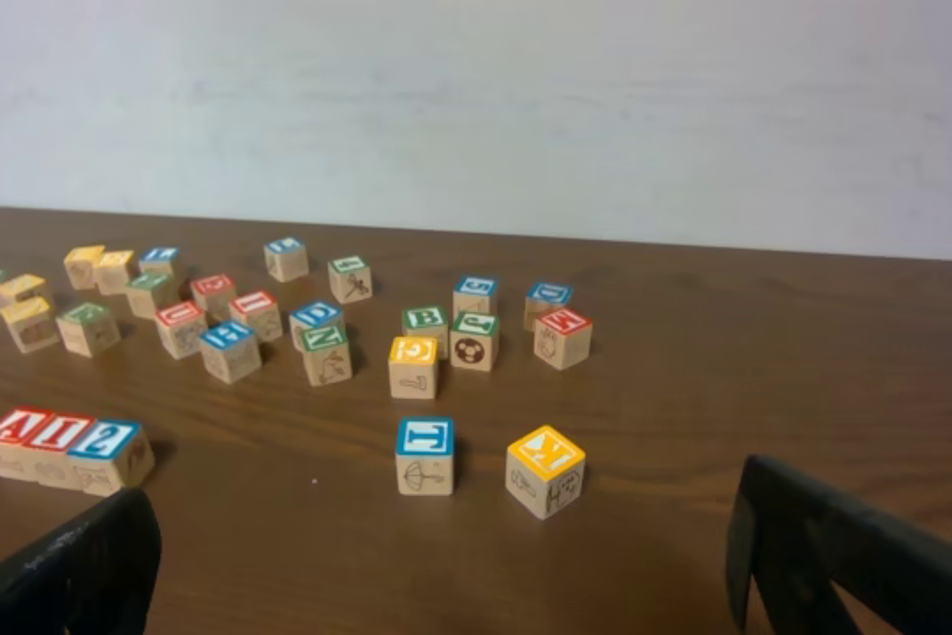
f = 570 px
Operator: If I tell you to grab whichever is farther left in the image, which do you take, the yellow block located at (545, 450) or the pale block located at (110, 457)?
Robot: the pale block
Operator: From the camera's view, does putting your hand on the right side of the pale block located at (110, 457) and pushing move the pale block located at (110, 457) toward the yellow block located at (545, 450)?
Robot: no
